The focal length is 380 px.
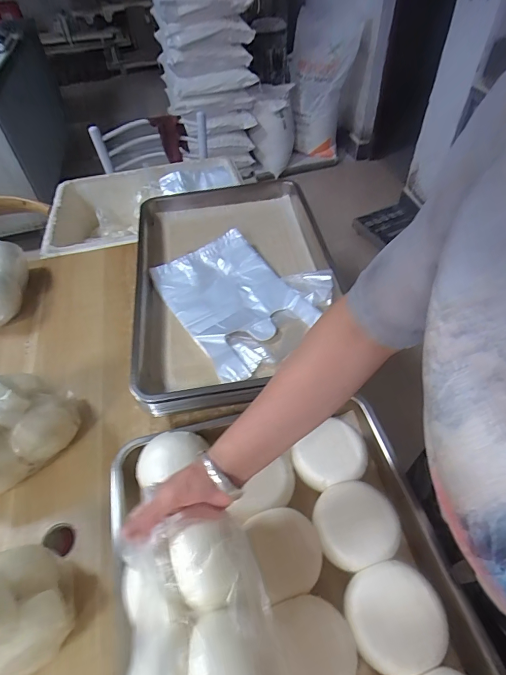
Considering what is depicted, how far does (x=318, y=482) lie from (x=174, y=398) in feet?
0.791

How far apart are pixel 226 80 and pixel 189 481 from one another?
7.509 feet

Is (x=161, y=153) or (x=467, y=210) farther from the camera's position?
(x=161, y=153)

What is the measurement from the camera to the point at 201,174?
4.062 ft

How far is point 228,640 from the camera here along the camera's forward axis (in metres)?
0.305

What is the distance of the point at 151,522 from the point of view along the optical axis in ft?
1.152

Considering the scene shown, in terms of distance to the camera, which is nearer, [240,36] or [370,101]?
[240,36]

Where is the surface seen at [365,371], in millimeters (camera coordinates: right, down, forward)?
(118, 36, 402)

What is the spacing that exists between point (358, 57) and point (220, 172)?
166.9 cm

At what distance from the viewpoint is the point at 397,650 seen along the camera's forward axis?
1.296 feet

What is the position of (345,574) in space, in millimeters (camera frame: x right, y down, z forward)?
(112, 286, 454)

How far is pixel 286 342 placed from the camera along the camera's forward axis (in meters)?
0.692

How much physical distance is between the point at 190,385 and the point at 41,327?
0.425 meters

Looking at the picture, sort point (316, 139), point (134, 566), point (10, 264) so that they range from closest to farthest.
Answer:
point (134, 566) < point (10, 264) < point (316, 139)

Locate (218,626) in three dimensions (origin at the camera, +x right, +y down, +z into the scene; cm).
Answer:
(-2.9, 24.8, 32.1)

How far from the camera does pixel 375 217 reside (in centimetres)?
203.2

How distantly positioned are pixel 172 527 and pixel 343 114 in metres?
2.785

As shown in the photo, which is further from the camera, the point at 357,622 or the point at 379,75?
the point at 379,75

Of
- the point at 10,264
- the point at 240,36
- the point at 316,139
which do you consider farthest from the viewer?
the point at 316,139

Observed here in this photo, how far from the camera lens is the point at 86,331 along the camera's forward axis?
0.804 meters

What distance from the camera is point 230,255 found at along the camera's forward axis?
0.830 metres

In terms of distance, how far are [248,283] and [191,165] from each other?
0.765 meters

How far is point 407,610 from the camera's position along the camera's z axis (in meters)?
0.421
